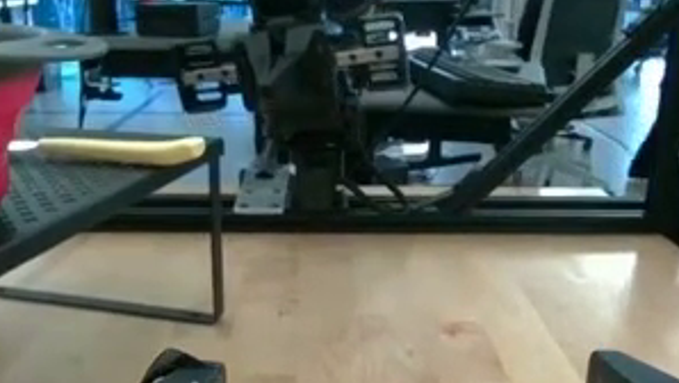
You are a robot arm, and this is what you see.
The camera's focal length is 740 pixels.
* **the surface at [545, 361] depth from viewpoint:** 49.7 cm
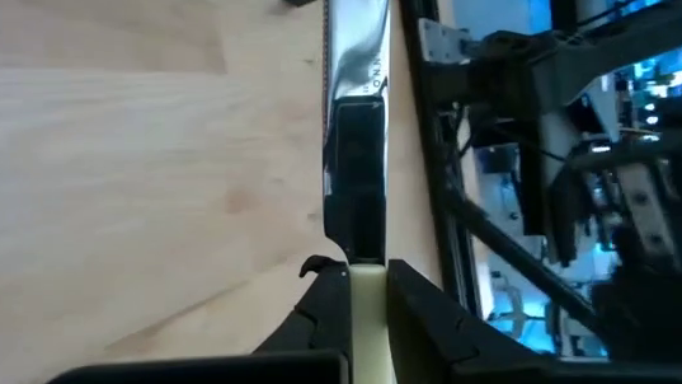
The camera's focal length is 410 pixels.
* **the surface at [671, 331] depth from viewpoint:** 17.4 cm
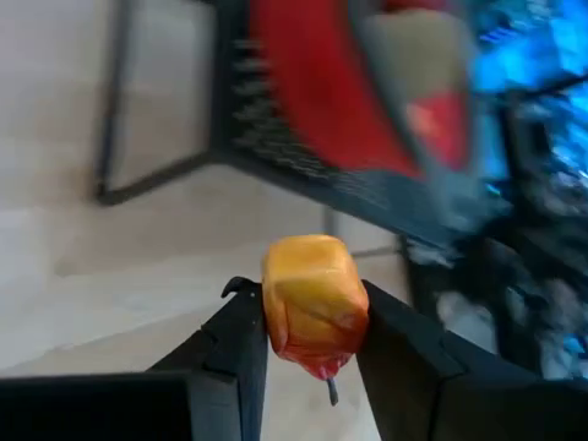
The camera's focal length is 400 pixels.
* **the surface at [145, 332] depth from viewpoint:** 28.9 cm
